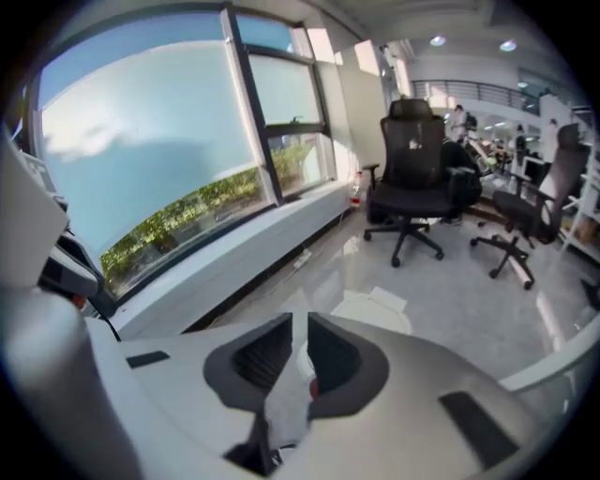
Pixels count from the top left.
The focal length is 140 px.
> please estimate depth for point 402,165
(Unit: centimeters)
roughly 88.9 cm
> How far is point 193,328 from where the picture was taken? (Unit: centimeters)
roughly 73.3 cm
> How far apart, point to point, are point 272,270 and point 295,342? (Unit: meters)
roughly 0.568 m
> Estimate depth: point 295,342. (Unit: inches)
roughly 25.4 in
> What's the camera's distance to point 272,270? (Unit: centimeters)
roughly 108.6 cm
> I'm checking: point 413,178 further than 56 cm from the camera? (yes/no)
yes
